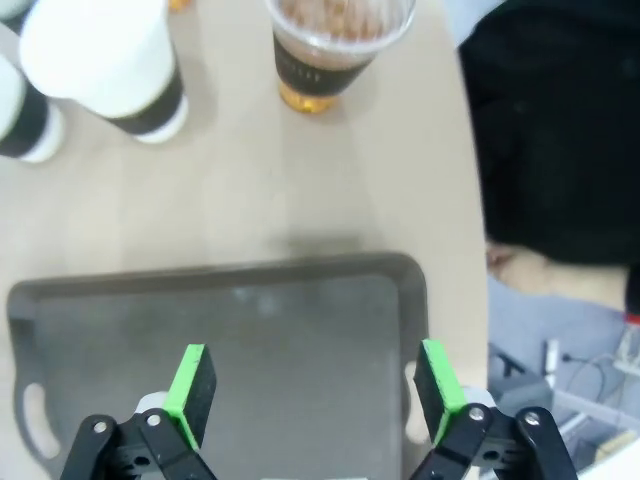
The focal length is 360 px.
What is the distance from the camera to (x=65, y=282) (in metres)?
0.254

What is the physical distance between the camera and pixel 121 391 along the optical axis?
0.282 m

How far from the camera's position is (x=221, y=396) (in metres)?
0.297

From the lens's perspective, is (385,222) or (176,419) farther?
(385,222)

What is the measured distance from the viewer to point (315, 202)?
31.6cm

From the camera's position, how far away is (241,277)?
0.948 feet

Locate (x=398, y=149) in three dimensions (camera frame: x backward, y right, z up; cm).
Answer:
(-32.9, 7.3, 9.4)

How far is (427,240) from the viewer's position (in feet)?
1.091

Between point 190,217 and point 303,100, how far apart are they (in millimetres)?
138

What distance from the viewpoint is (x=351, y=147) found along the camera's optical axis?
322 millimetres

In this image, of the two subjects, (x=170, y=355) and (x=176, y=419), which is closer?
(x=176, y=419)

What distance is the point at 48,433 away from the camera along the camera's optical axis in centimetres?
26.2

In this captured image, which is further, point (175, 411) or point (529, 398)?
point (529, 398)

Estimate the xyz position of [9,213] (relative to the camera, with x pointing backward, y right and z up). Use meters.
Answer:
(-0.268, -0.316, 0.036)

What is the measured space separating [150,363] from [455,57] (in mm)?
435

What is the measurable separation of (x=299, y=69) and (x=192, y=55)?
0.488 feet

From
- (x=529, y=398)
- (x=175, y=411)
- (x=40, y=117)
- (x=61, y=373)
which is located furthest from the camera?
(x=529, y=398)

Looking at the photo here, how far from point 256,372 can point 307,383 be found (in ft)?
0.153

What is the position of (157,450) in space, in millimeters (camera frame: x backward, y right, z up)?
(-73, -40, -50)

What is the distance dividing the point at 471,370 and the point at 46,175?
471mm

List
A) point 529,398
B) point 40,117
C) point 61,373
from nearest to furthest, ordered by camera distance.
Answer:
point 40,117 < point 61,373 < point 529,398

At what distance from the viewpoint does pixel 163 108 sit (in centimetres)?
23.5

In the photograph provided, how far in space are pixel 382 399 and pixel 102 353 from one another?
26.5cm
